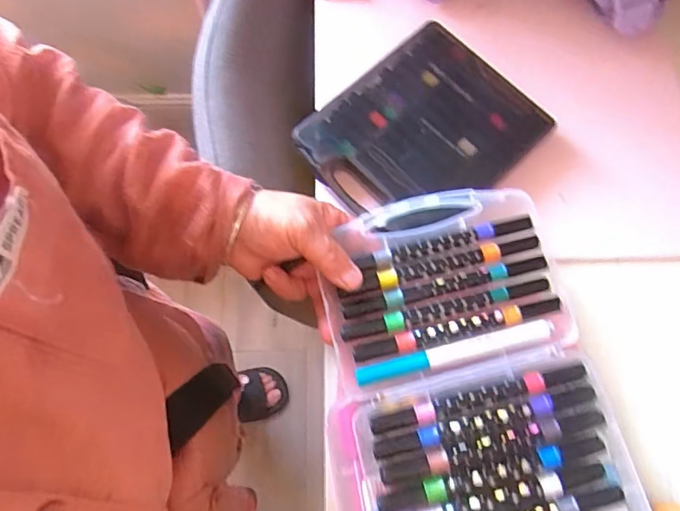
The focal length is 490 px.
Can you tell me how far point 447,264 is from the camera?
33.9 cm

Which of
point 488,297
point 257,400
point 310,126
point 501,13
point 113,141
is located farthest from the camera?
point 257,400

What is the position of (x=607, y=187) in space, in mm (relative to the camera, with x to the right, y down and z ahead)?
(243, -62, 432)

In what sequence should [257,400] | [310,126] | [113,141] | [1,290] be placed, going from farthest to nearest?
[257,400] > [310,126] > [113,141] > [1,290]

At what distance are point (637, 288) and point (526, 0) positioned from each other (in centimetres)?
28.5

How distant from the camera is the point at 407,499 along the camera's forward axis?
12.04 inches

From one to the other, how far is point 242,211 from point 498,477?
232 millimetres

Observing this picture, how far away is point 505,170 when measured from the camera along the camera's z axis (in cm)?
38.2

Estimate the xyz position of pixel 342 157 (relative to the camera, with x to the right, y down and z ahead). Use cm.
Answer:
(0.3, -7.7, 38.0)

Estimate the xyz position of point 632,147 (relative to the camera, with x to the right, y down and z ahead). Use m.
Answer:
(0.305, -0.113, 0.494)

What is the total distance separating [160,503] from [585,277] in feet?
1.093

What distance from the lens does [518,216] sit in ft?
1.145

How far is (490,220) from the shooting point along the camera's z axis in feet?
1.138

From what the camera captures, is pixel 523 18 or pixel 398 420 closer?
pixel 398 420

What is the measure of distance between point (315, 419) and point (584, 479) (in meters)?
0.826

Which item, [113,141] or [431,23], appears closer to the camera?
[113,141]

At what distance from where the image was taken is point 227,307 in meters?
1.064

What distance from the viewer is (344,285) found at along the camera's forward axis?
325 mm

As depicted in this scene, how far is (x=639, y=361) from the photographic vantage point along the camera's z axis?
371mm

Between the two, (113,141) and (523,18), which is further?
(523,18)

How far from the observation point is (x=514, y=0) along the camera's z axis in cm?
45.1

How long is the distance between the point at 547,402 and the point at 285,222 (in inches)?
8.19

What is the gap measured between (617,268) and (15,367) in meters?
0.394
